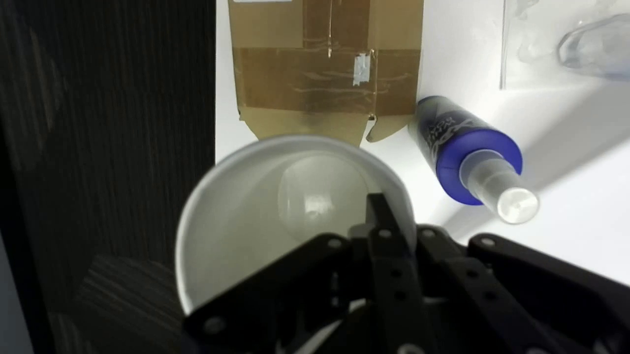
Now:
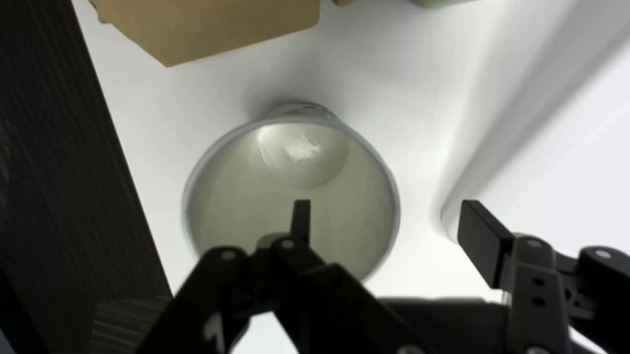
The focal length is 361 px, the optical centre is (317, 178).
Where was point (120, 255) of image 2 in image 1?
[129, 217]
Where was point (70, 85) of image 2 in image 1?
[129, 65]
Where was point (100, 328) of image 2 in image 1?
[92, 277]
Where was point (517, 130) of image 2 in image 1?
[457, 227]
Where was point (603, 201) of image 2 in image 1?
hidden
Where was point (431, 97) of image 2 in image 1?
[413, 193]
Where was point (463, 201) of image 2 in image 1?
moved
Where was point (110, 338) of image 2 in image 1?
[99, 288]
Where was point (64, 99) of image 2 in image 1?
[120, 75]
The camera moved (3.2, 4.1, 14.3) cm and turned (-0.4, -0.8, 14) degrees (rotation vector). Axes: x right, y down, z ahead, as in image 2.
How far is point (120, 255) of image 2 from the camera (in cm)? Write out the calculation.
Same point in image 1: (129, 217)
Lens distortion: small
Without the rotation = (129, 217) rotated by (0.4, 0.8, -14) degrees = (150, 258)
Disparity in x = 150 − 120 = 30 px
Pixels from centre = 150 − 317 = -167 px
Depth = (focal length × move right − pixels from centre × move ahead) / disparity = (361 × 3.2 − (-167) × 14.3) / 30 = (1155.2 − (-2388.1)) / 30 = 3543.3 / 30 = 118.1 cm
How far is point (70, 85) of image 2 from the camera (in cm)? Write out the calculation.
Same point in image 1: (129, 65)
Lens distortion: small
Without the rotation = (129, 65) rotated by (0.4, 0.8, -14) degrees = (113, 111)
Disparity in x = 113 − 70 = 43 px
Pixels from centre = 113 − 317 = -204 px
Depth = (focal length × move right − pixels from centre × move ahead) / disparity = (361 × 3.2 − (-204) × 14.3) / 43 = (1155.2 − (-2917.2)) / 43 = 4072.4 / 43 = 94.7 cm
